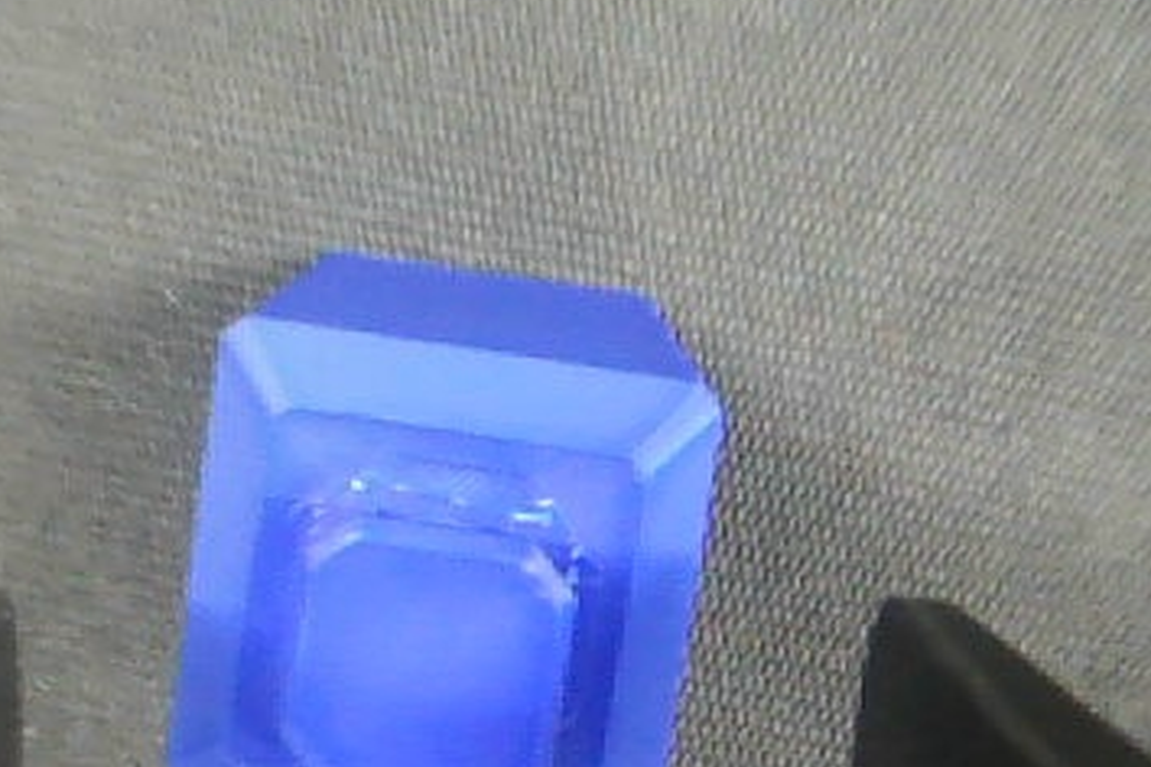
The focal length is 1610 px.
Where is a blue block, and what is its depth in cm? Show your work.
Location: (460, 463)
Edges: (200, 512), (699, 589)
Span in the image = √((699 − 200)² + (589 − 512)²) = 505 px
Actual span ≈ 4.4 cm
Distance from the camera = focal length × actual span ÷ span in the image = 1610 × 4.4 ÷ 505 = 14.0 cm
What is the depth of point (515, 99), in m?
0.208
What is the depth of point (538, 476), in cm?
13.7
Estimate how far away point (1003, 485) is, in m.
0.208
